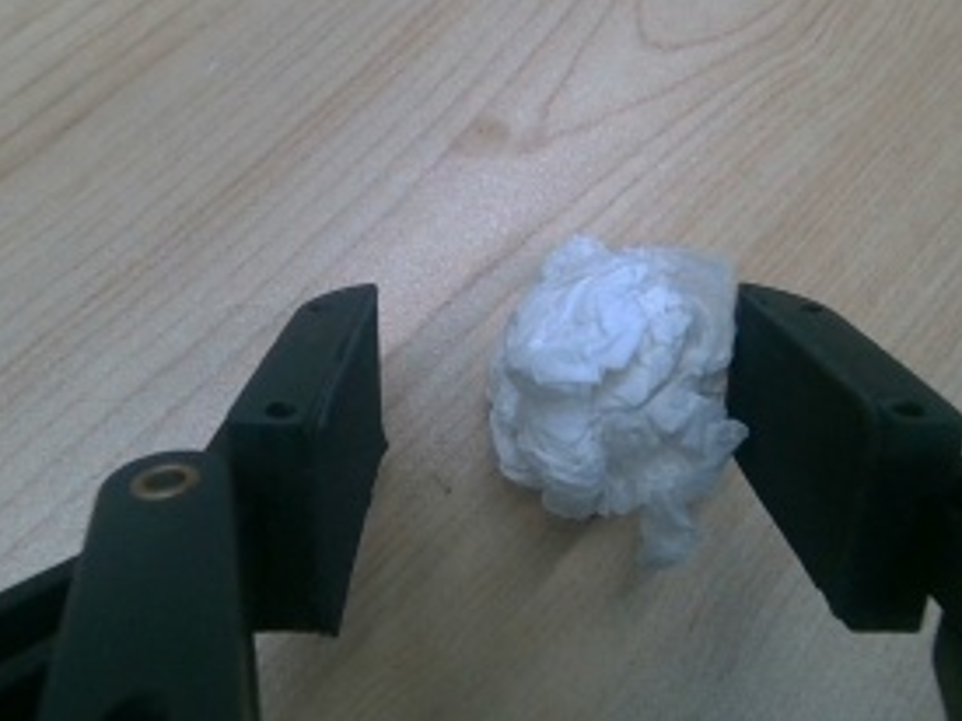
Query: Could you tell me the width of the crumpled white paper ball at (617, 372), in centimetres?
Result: 3.1
